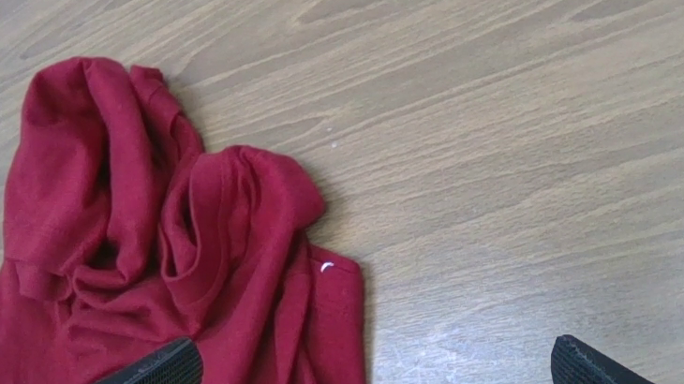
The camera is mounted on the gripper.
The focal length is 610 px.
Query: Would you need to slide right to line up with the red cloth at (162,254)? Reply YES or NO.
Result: NO
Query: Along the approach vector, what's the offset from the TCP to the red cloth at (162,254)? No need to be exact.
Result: approx. 6in
